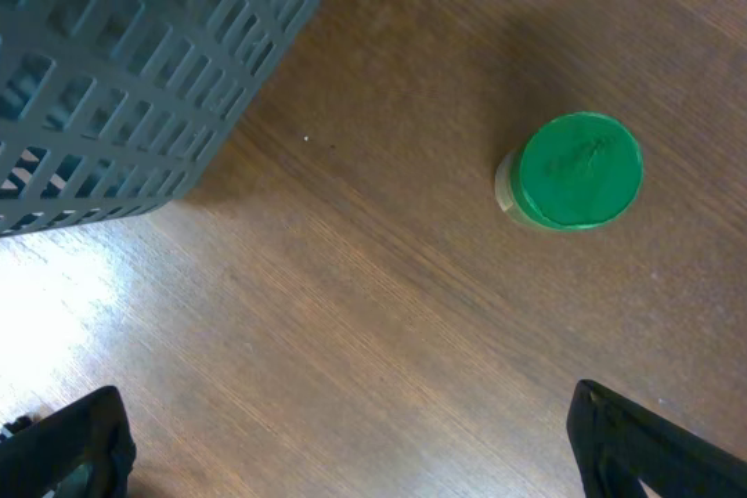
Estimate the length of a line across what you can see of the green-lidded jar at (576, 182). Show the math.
True size ~ 6.4 cm
Edge pixels: (536, 134), (608, 221)
Apparent size = sqrt((608 - 536)**2 + (221 - 134)**2) = 113 px
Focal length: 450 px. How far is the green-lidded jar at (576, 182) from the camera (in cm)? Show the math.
Depth = focal length * true size / apparent size = 450 * 6.4 / 113 = 25.5 cm
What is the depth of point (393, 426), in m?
0.36
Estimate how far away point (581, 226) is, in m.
0.25
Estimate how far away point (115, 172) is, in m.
0.24
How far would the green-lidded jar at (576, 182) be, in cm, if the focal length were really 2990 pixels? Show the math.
Depth = focal length * true size / apparent size = 2990 * 6.4 / 113 = 169.3 cm
